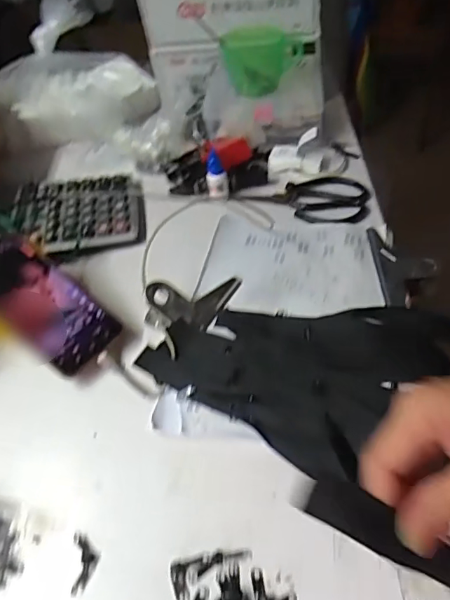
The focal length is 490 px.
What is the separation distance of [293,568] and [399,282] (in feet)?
0.996

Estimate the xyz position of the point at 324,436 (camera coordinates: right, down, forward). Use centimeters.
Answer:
(8.0, 10.7, 38.0)

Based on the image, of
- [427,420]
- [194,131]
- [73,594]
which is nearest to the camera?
[427,420]

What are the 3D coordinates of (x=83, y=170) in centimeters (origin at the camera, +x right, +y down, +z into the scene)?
(-20.5, -19.4, 77.2)

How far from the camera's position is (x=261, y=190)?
681 millimetres

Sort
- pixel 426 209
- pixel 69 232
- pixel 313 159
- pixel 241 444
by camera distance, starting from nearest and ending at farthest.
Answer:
pixel 241 444 < pixel 69 232 < pixel 313 159 < pixel 426 209

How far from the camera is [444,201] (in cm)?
198.8

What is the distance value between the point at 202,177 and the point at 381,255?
10.62 inches

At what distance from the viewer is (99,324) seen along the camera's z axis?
515 mm

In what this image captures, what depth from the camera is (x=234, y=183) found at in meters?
0.682

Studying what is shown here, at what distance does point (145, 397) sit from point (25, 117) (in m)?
0.539

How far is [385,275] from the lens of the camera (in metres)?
0.514

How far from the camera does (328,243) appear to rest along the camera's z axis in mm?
569

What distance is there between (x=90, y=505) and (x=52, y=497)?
0.111ft

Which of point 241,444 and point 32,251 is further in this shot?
point 32,251

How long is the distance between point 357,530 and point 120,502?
8.94 inches

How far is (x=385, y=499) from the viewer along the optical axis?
0.249 meters

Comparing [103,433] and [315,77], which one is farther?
[315,77]

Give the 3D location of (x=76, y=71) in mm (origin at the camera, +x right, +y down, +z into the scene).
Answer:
(-236, -373, 844)

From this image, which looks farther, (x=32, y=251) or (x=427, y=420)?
(x=32, y=251)

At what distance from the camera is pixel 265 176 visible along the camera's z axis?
0.689 meters

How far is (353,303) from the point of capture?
1.700ft

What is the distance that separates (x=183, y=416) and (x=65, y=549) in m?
0.131
